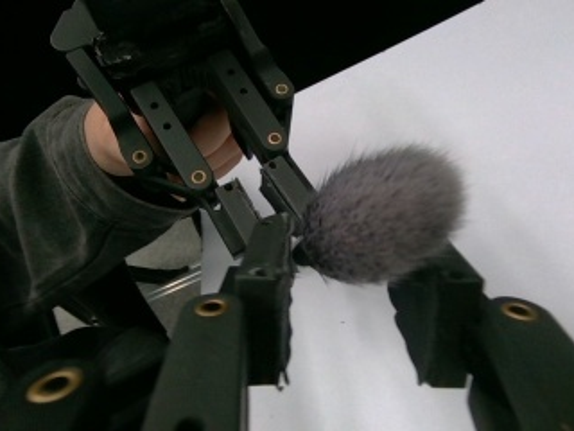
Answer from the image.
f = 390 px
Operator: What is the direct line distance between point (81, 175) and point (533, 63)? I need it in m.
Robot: Straight line: 0.372 m.
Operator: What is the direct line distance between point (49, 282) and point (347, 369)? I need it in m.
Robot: Straight line: 0.236 m.
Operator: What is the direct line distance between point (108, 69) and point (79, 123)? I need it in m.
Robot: Straight line: 0.103 m.
